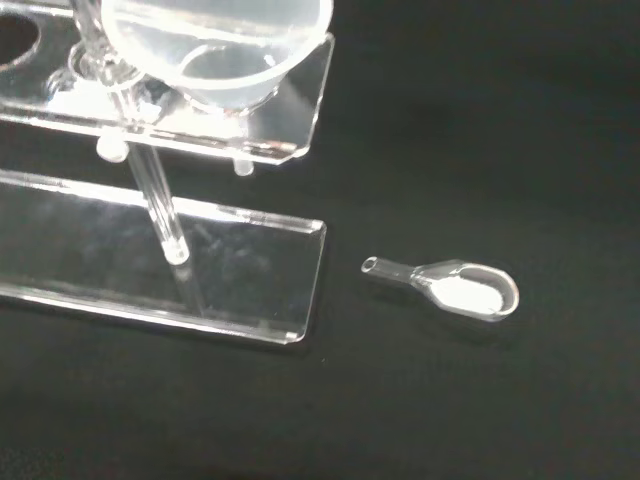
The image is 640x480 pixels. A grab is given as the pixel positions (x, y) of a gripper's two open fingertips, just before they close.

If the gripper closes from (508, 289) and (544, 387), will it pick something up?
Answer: No

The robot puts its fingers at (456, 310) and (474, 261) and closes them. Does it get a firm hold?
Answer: Yes

